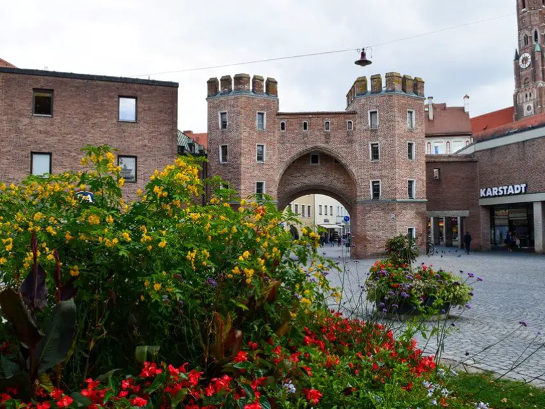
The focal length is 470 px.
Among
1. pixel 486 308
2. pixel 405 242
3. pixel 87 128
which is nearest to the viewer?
pixel 486 308

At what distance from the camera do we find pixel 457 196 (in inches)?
1561

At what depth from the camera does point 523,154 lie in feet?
114

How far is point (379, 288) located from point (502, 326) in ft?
8.94

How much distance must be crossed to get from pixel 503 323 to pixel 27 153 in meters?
23.8

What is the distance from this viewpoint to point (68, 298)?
309 cm

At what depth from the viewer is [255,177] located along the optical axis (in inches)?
1312

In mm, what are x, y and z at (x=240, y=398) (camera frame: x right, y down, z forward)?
(-201, 1216, 2938)

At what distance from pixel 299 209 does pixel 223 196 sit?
2408 inches

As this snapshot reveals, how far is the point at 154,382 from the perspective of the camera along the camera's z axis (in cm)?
292

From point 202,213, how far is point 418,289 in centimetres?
559

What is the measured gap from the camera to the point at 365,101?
1358 inches

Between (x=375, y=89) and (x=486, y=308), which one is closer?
(x=486, y=308)

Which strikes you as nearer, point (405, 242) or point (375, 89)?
point (405, 242)

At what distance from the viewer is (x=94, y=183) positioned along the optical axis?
3.70 metres

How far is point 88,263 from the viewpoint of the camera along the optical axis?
3.34 m

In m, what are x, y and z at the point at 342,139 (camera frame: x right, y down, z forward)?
(5.20, -4.83, 34.65)

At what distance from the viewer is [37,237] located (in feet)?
10.5

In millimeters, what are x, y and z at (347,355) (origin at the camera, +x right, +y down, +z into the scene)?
(644, 1304, 4030)

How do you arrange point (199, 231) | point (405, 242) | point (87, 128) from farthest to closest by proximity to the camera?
1. point (87, 128)
2. point (405, 242)
3. point (199, 231)

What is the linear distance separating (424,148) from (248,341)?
34.3 m

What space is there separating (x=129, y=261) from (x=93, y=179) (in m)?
0.88

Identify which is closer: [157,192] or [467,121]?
[157,192]
